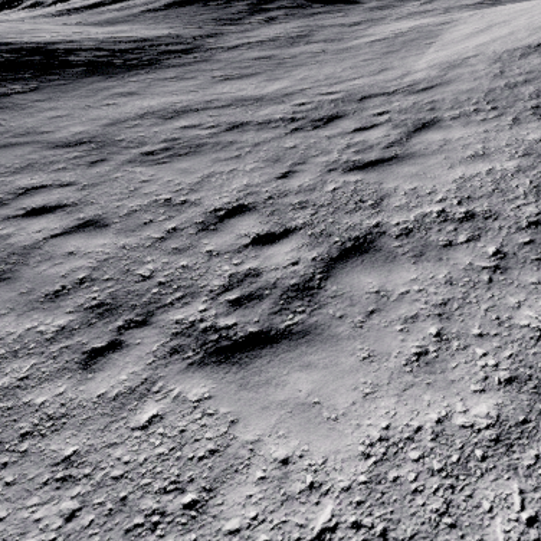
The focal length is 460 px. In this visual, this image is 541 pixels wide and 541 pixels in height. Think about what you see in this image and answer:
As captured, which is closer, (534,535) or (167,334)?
(534,535)

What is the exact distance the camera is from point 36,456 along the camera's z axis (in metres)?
3.63

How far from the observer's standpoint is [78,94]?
557 inches

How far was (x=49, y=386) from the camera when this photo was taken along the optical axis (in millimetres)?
4258

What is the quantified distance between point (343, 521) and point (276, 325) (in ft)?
6.23

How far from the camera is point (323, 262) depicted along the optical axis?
5.01 m

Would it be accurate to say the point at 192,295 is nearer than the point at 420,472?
No

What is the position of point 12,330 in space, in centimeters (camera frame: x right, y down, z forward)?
(-263, 59, 508)

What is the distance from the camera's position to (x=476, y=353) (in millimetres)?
3512

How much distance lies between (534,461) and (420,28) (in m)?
18.0

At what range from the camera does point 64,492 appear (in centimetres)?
332

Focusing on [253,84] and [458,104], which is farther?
[253,84]

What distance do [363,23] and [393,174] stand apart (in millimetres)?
17322

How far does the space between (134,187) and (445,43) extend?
10.9 metres

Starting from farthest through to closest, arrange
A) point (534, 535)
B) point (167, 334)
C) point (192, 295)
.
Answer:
point (192, 295), point (167, 334), point (534, 535)

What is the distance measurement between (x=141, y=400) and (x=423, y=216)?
3598 mm

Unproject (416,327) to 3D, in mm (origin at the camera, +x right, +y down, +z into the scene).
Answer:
(1272, 483, 3903)

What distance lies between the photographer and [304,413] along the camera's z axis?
341cm

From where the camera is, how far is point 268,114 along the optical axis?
1043cm

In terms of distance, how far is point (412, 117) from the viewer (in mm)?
8556

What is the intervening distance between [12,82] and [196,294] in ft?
48.3

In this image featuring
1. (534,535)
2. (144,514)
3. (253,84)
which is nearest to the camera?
(534,535)

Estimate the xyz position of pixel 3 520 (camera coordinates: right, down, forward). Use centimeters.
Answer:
(-169, 159, 325)
